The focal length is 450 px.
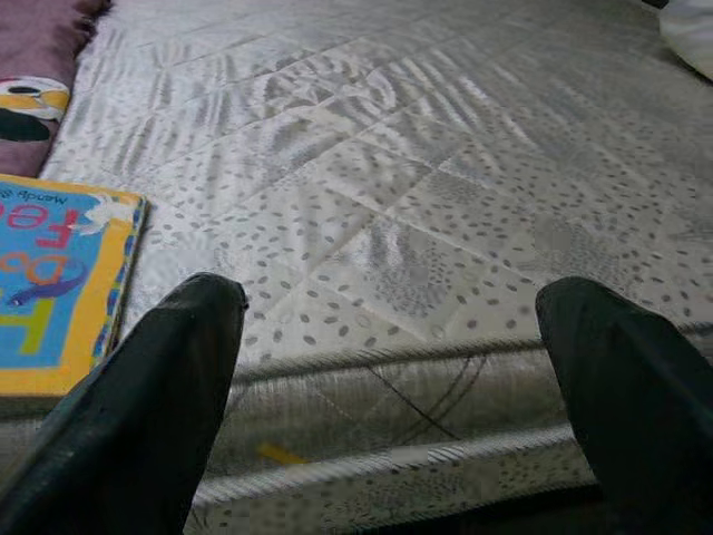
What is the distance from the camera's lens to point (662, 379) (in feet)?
0.211

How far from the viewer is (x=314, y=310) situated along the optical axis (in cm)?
29.4

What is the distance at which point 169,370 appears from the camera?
2.54 inches

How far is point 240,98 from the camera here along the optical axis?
52.5 centimetres

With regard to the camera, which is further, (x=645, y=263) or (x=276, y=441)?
(x=645, y=263)

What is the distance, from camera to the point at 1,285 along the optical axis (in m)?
0.263

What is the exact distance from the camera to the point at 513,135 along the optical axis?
51.3 cm

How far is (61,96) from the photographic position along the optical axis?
470mm

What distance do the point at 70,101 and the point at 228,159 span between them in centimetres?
20.8

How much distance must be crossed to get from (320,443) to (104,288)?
0.165 metres

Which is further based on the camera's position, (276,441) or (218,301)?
(276,441)

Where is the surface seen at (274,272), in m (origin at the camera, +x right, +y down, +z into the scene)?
(-0.059, 0.006, 0.317)

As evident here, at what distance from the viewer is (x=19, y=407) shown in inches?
8.85

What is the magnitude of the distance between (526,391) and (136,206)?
31.0 centimetres

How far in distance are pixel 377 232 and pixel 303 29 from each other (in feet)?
1.761

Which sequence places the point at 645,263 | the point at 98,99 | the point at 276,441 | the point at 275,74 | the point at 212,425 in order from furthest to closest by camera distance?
the point at 275,74, the point at 98,99, the point at 645,263, the point at 276,441, the point at 212,425

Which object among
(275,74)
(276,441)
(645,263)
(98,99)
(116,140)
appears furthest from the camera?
(275,74)

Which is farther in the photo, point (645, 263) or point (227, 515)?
point (645, 263)

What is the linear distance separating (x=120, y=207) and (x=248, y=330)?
0.155m

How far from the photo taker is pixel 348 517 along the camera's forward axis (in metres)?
0.328

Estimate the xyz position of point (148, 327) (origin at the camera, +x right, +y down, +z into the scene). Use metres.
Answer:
(-0.032, 0.010, 0.070)

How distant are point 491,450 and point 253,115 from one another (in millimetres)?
400

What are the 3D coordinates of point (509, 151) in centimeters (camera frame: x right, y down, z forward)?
(16.0, -12.0, 48.1)
